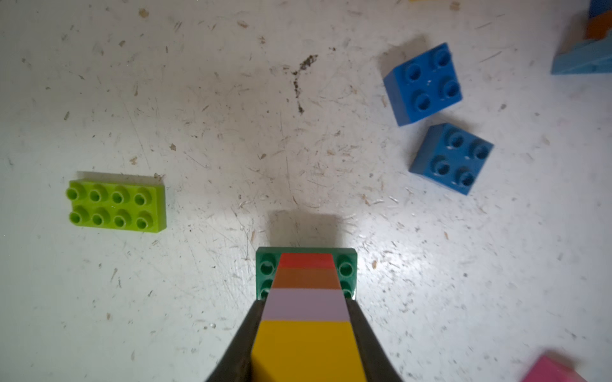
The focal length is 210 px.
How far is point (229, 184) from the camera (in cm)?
15.5
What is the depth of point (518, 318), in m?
0.163
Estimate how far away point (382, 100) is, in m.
0.141
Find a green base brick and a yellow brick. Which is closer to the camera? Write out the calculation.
Green base brick: at (115, 206), depth ≈ 15.0 cm
Yellow brick: at (307, 352), depth ≈ 6.3 cm
Compare the depths: 6.3 < 15.0
Closer to the camera: yellow brick
